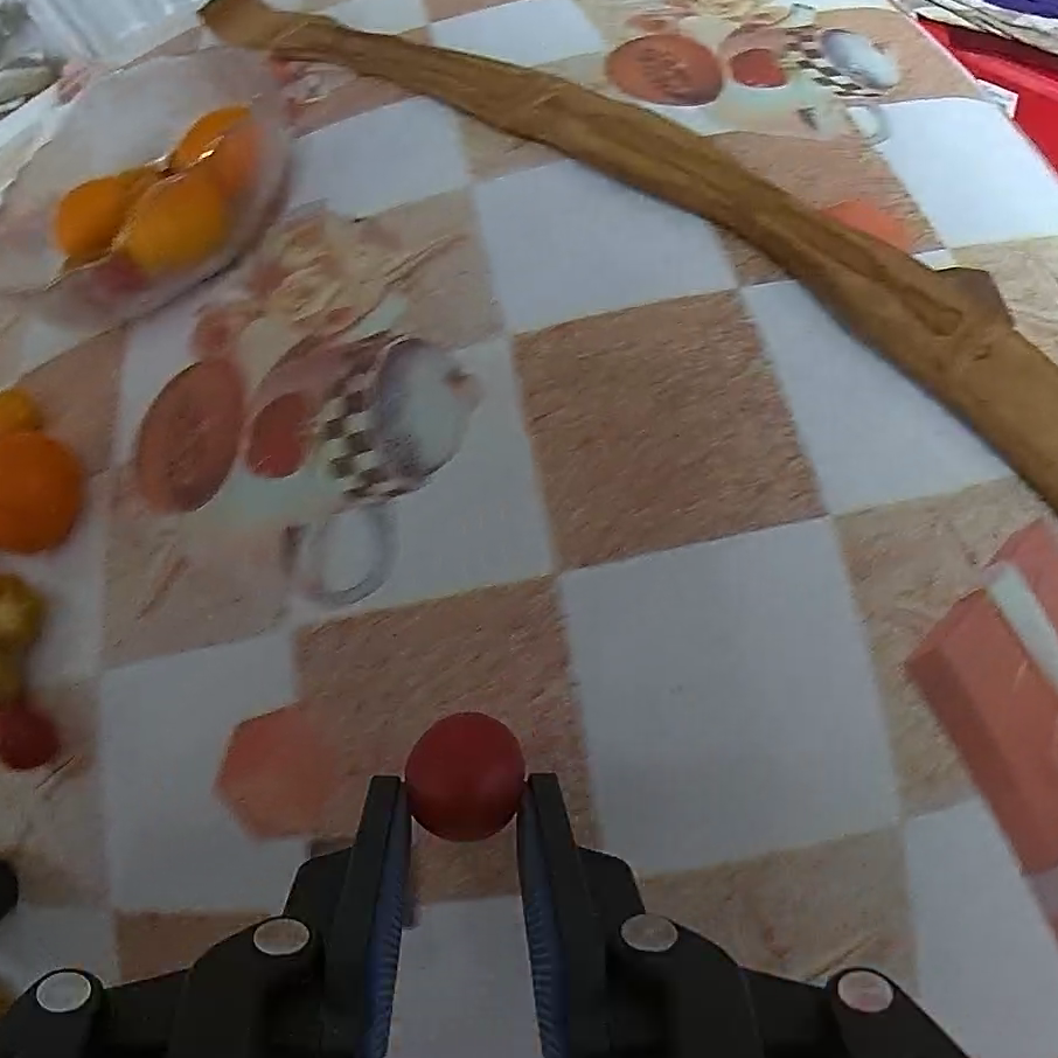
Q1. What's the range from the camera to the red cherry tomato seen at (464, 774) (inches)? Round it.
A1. 4 in or so.

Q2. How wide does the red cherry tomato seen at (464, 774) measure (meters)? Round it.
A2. Something like 0.02 m.

